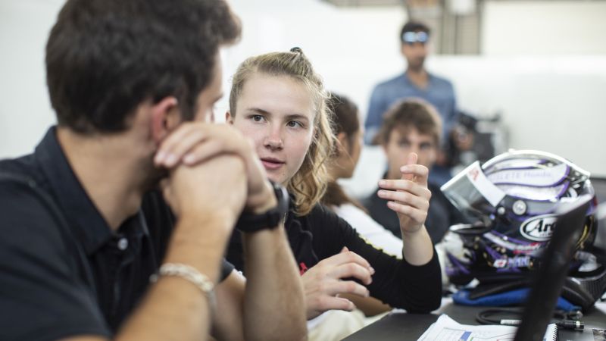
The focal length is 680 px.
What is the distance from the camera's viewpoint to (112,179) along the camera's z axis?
1005 mm

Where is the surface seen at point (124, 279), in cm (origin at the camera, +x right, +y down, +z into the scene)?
(-28, 17, 108)

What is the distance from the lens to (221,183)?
959 mm

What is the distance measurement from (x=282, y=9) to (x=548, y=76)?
3.60 m

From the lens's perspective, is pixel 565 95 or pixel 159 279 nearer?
pixel 159 279

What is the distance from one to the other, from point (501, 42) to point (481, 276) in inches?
294

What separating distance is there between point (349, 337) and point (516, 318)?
1.47 feet

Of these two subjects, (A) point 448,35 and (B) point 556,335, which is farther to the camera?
(A) point 448,35

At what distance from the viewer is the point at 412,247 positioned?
64.5 inches

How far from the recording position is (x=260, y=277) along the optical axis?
46.2 inches

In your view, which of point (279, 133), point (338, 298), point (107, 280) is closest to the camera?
point (107, 280)

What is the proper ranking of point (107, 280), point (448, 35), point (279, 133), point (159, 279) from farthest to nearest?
point (448, 35) > point (279, 133) > point (107, 280) > point (159, 279)

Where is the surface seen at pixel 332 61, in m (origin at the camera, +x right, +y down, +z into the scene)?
(0.31, -1.15, 7.17)

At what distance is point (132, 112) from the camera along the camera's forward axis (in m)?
0.97

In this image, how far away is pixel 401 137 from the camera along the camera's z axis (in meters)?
3.07

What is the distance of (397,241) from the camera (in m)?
2.19

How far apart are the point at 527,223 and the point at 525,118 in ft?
21.2

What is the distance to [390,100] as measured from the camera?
461cm

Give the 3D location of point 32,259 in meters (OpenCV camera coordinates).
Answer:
(-0.34, 0.11, 0.85)

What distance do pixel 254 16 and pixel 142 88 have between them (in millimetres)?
4532

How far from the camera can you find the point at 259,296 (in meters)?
1.20

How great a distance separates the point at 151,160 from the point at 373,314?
111 cm

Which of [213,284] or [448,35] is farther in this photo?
[448,35]
